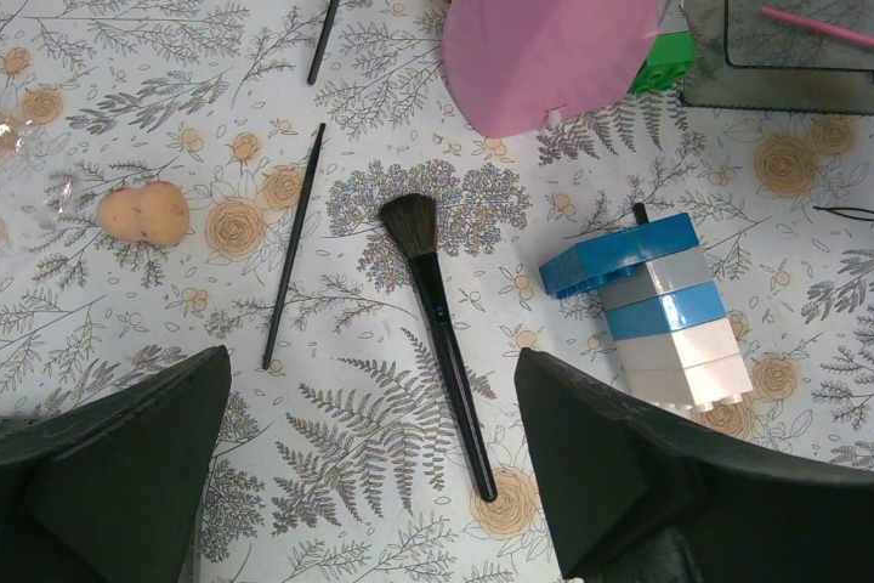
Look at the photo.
Question: How far in front of the end effector tip, along its axis, is the thin black pencil at (315, 154)? Round it. Tell me briefly.
Answer: It's 21 centimetres.

Question: Along the direction of approach, how far does the green block at (671, 55) lie ahead of the tips? Round it. Tell me briefly.
Answer: Approximately 24 centimetres.

Question: The black-handled powder brush at (407, 213) closer than 10 centimetres to the fingertips? (yes/no)
Answer: no

Question: From fingertips to the pink pencil at (844, 30), what's the distance? Round it. Tell me briefly.
Answer: My estimate: 43 centimetres.

Question: Which way should the end effector shift to line up with the thin black pencil at (315, 154), left or right? Tell me briefly.
Answer: Left, I think.

Question: How big is the sideways gap from the hand to the green block at (671, 55), and which way? Round it. Tell me briefly.
Answer: From here, 19 centimetres to the right.

